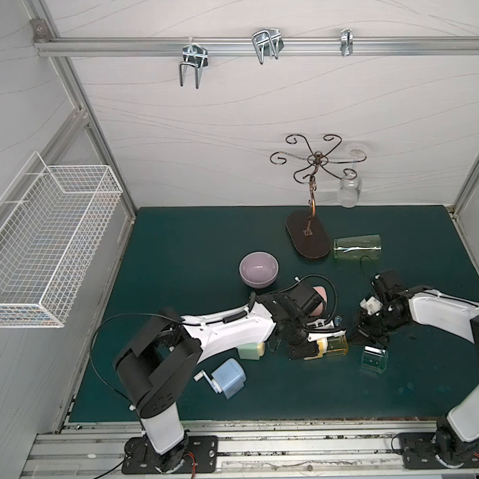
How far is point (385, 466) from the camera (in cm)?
74.5
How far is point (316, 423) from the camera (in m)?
0.818
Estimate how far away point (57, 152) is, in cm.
80.9
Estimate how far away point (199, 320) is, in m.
0.518
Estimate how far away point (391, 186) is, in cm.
117.9
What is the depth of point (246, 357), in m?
0.881
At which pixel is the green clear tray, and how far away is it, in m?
(374, 358), 0.896 m
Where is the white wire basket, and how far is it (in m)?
(28, 262), 0.697 m
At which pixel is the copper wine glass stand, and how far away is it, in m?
(306, 228), 1.135 m
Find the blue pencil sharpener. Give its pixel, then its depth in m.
(228, 379), 0.781 m
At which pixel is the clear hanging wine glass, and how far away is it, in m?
(351, 189), 1.013 m
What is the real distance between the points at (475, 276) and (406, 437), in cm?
55.6
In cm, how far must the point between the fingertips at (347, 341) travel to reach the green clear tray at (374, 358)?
7.9
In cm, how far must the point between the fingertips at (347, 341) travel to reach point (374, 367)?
9.0
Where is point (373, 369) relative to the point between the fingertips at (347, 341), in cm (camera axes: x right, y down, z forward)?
5.9, 6.2, -3.3
